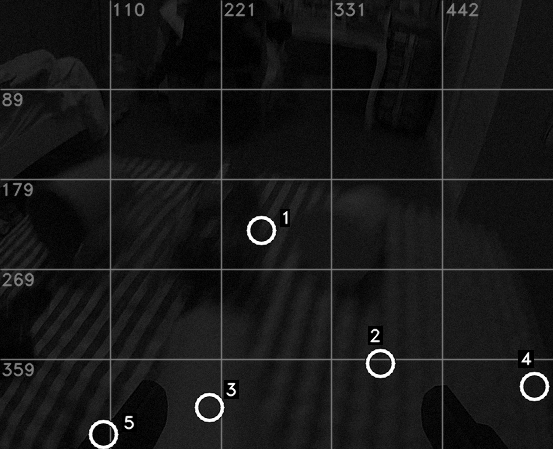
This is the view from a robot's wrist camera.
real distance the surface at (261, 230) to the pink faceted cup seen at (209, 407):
23 cm.
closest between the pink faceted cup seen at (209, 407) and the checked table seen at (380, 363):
The pink faceted cup.
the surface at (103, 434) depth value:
7 cm.
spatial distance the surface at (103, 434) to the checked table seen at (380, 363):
21 cm.
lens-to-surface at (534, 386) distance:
21 cm.
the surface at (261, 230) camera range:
35 cm.
